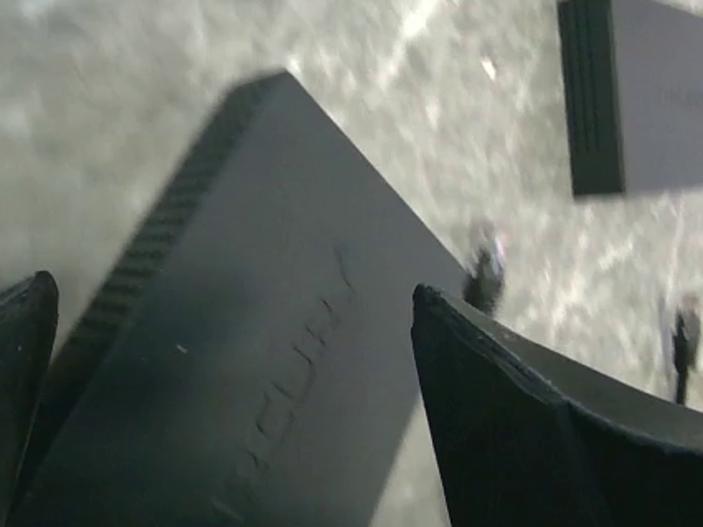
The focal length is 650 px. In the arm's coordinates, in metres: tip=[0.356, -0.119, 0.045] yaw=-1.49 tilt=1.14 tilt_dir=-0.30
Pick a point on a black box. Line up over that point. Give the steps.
Black box: pixel (644, 61)
Spot straight below the gripper: (216, 295)
Gap right in the picture ≈ 0.244 m
Gap up in the picture ≈ 0.117 m
Picture right, in the arm's axes = (cos(yaw), sin(yaw)) = (cos(-1.49), sin(-1.49)) = (0.081, -0.997)
Picture up, in the arm's axes = (-sin(yaw), cos(yaw)) = (0.997, 0.081)
Move = gap right × picture right + gap up × picture up = 0.244 × (0.081, -0.997) + 0.117 × (0.997, 0.081) = (0.136, -0.234) m
Target = tip + move = (0.356, -0.119) + (0.136, -0.234) = (0.492, -0.353) m
Length of the move = √(0.136² + (-0.234)²) = 0.271 m
Already lined up (within 0.02 m)? 0.271 ≥ 0.02, so no
